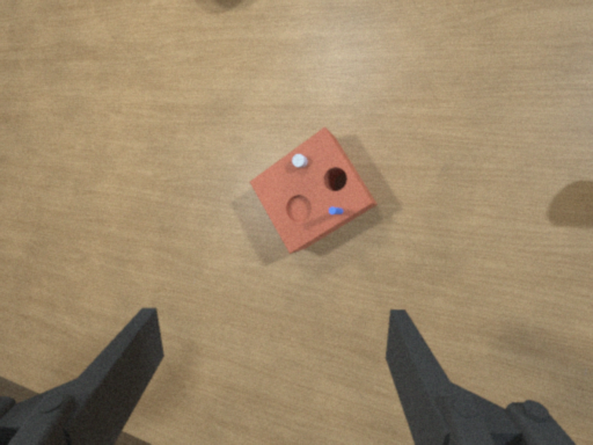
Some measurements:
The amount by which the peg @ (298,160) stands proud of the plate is 0.9 cm.
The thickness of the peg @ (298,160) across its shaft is 1.1 cm.
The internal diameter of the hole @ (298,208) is 2.5 cm.
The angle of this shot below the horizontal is 70 degrees.
